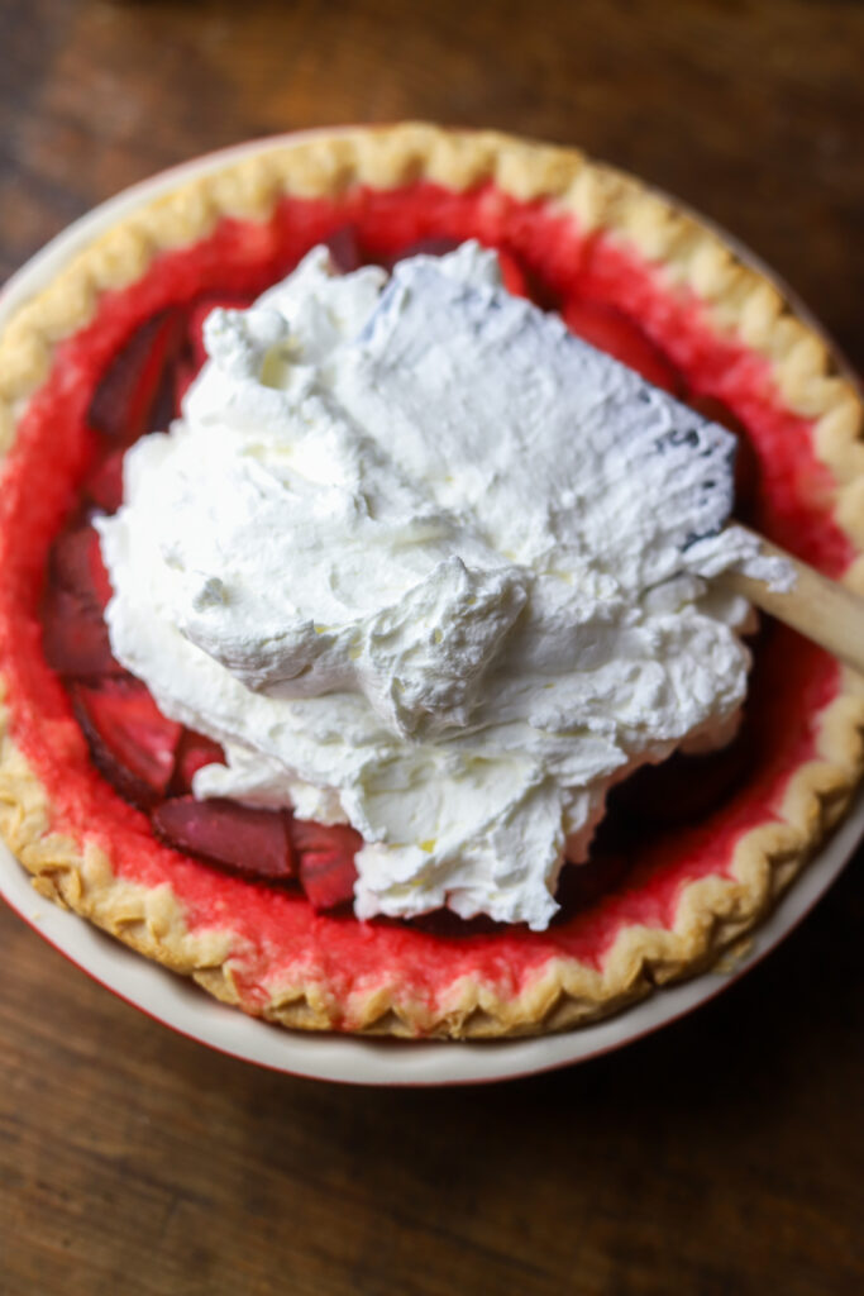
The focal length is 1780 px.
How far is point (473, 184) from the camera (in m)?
0.51
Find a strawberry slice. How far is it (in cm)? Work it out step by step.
Pixel: (76, 608)
Endpoints: (74, 527), (79, 679)
Span in the image = sqrt((79 - 74)**2 + (679 - 527)**2) = 152 px
Actual span ~ 4.1 cm
Distance = focal length * actual span / span in the image = 1780 * 4.1 / 152 = 48.0 cm
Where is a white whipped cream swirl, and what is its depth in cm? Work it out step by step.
Pixel: (430, 576)
Endpoints: (218, 311), (601, 814)
Span in the image = sqrt((601 - 218)**2 + (814 - 311)**2) = 632 px
Actual span ~ 15.7 cm
Distance = focal length * actual span / span in the image = 1780 * 15.7 / 632 = 44.2 cm
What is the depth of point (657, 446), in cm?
45.6
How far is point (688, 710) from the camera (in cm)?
44.3
